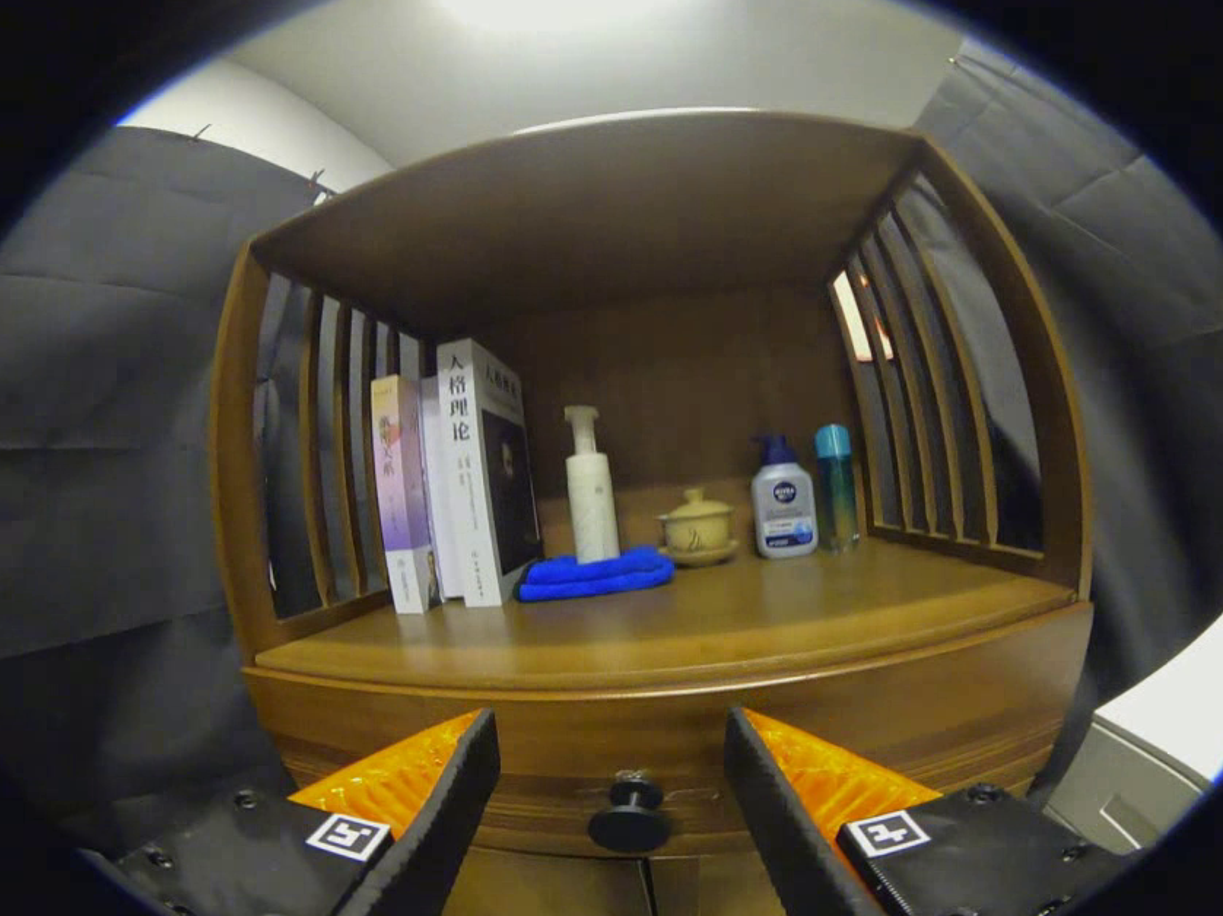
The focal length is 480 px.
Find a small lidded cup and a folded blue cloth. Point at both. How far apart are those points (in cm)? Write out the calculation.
Small lidded cup: at (698, 528), depth ~ 46.3 cm
Folded blue cloth: at (596, 573), depth ~ 40.0 cm
Gap across the image ~ 10.6 cm
Depth gap = 46.3 - 40.0 = 6.3 cm
Distance = sqrt(gap across the image**2 + depth gap**2) = sqrt(10.6**2 + 6.3**2) = 12.3 cm
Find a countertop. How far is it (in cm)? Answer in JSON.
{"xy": [812, 604], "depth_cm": 28.6}
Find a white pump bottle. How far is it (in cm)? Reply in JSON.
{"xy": [590, 487], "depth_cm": 45.9}
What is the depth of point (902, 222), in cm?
26.5
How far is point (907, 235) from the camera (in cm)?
26.9
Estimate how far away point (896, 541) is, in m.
0.445
